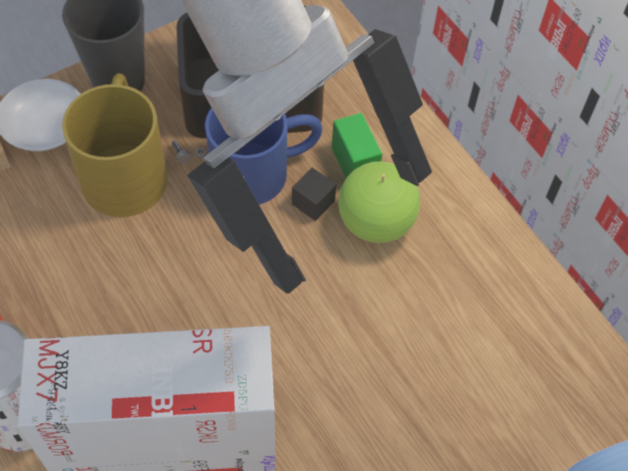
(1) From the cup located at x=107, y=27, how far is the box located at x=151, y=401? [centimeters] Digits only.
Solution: 48.1
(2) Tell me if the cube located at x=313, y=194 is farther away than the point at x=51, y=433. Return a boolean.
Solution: true
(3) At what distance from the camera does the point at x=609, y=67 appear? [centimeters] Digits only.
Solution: 104.9
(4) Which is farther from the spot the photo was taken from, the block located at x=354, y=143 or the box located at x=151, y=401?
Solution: block
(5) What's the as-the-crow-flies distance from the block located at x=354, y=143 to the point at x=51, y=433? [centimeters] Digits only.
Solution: 41.4
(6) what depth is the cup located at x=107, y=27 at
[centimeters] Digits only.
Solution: 99.9
